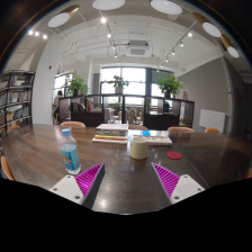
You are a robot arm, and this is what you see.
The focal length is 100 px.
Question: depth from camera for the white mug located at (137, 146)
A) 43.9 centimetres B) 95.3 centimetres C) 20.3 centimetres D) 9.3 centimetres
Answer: A

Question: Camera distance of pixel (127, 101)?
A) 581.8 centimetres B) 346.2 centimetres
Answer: A

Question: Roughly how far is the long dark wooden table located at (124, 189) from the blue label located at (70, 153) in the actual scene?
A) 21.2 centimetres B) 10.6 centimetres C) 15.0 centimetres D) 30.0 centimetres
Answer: A

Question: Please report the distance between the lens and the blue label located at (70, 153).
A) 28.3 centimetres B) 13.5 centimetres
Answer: A

